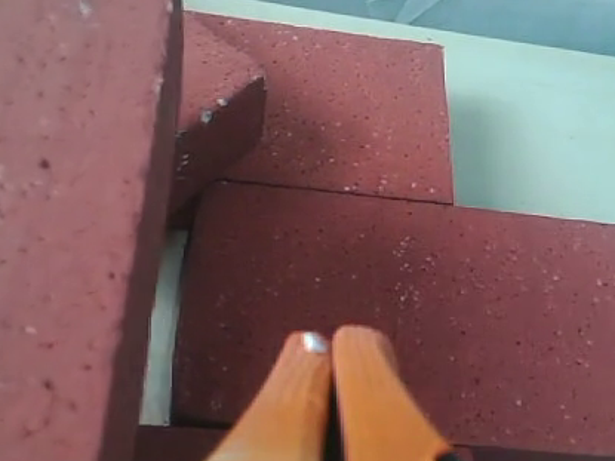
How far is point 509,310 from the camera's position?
33.7cm

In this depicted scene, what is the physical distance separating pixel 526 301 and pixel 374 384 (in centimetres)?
26.2

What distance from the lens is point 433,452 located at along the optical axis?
82 millimetres

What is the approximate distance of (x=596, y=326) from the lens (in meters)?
0.337

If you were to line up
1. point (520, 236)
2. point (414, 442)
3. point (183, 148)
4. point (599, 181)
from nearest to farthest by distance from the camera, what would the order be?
1. point (414, 442)
2. point (183, 148)
3. point (520, 236)
4. point (599, 181)

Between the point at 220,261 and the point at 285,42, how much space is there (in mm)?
153

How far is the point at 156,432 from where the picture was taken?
29.0 centimetres

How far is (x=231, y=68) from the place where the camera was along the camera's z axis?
33.4 centimetres

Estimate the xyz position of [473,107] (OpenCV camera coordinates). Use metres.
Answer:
(0.111, -0.082, 0.481)

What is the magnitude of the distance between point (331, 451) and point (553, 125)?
423mm

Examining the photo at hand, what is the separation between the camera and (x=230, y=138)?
346 mm

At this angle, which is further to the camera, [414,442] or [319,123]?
[319,123]

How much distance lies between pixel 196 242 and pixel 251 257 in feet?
0.085

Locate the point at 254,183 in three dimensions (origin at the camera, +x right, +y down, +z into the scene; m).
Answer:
(-0.026, -0.024, 0.363)

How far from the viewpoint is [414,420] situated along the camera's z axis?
0.292 ft

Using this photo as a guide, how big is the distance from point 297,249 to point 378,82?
0.125 meters

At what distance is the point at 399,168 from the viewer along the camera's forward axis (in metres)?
0.378

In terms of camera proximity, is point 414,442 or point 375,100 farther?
point 375,100

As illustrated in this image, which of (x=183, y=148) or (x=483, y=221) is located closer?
(x=183, y=148)

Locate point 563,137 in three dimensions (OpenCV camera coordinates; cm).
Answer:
(16.9, -6.2, 47.4)

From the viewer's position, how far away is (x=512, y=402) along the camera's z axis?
0.312m

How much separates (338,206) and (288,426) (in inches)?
10.84

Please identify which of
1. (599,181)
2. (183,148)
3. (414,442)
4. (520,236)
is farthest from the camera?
(599,181)
